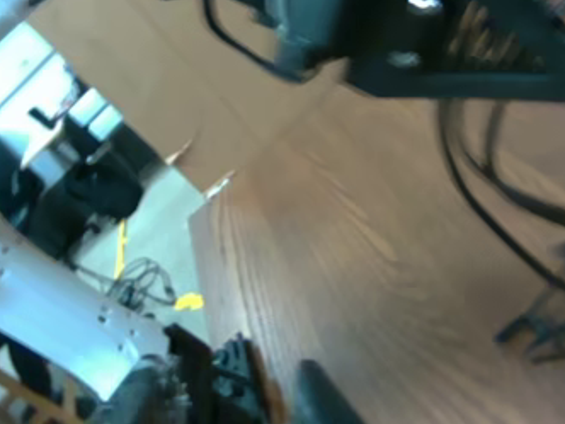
Query: Which would the camera see as farther away: the spot at 324,51 or the spot at 245,292?
Result: the spot at 245,292
Query: I'm checking: the spot at 116,285 further than 4 metres from the camera? (Y/N)
Result: N
Query: Which is further off, the spot at 370,338 or the spot at 102,131?
Result: the spot at 102,131
Query: I'd like the distance from the camera to the spot at 121,275. A rough figure will do.
Result: 3.3 metres
Query: Depth estimate for the spot at 57,191, please. A rough figure will do.
Result: 3.8 metres
